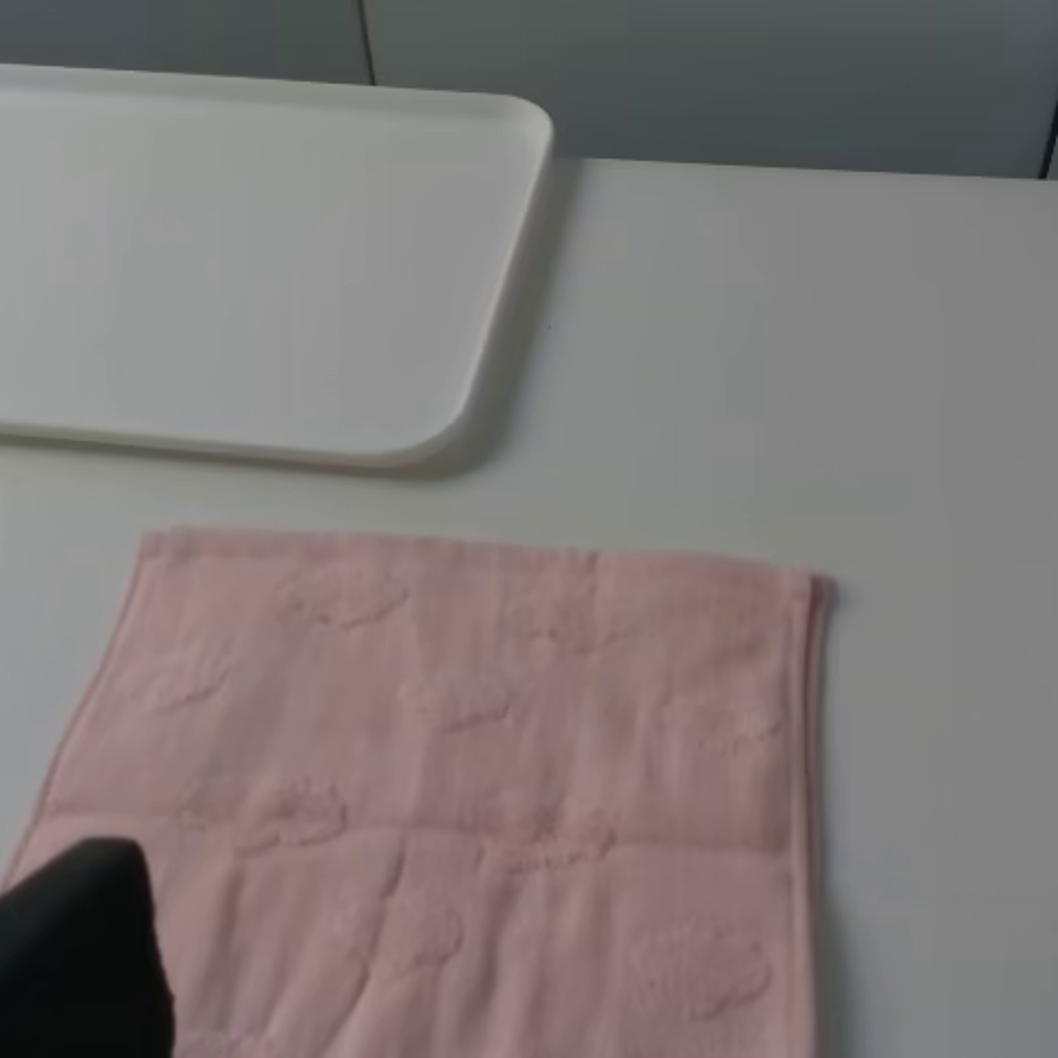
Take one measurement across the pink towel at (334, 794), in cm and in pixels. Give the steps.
Actual size ≈ 23.6 cm
Endpoints: (43, 792), (815, 799)
Apparent size = √((815 - 43)² + (799 - 792)²) = 772 px
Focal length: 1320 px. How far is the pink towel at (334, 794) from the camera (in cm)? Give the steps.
Depth = focal length × actual size / apparent size = 1320 × 23.6 / 772 = 40.4 cm
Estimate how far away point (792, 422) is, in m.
0.512
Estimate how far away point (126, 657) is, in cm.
44.5
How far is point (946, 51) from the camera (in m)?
0.645
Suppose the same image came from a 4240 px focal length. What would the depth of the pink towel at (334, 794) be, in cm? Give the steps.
Depth = focal length × actual size / apparent size = 4240 × 23.6 / 772 = 129.6 cm
